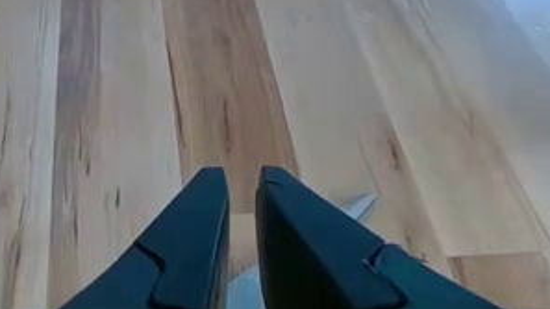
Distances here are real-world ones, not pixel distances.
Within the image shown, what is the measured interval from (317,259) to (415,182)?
16.6 centimetres

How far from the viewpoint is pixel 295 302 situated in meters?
0.09

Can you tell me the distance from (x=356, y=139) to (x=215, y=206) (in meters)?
0.16

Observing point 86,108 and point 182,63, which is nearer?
point 86,108

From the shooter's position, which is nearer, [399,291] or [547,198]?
[399,291]

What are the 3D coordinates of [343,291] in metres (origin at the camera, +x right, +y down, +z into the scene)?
(0.007, 0.015, 0.069)

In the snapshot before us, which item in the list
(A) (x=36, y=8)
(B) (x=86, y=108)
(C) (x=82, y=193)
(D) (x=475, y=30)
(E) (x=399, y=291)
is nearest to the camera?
(E) (x=399, y=291)

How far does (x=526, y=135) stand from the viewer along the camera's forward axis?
0.27 meters

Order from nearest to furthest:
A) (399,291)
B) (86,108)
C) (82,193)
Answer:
(399,291) < (82,193) < (86,108)

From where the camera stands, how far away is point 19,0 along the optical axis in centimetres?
24.0

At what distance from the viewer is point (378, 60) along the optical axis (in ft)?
0.89

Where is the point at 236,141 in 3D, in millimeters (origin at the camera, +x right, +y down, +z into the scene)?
(-15, -5, 225)

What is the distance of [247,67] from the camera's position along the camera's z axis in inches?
9.81

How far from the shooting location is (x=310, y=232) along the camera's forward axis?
0.08 m

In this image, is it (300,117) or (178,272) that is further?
(300,117)

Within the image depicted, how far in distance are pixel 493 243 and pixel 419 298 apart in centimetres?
17.3

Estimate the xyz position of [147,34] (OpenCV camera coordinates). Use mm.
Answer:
(-54, -50, 247)

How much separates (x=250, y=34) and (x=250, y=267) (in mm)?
110

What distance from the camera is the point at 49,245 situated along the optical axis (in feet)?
0.60

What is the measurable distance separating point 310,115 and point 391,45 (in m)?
0.06

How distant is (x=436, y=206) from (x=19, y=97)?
15.7 cm

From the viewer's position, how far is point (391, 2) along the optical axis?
0.30 m

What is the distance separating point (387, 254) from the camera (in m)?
0.08
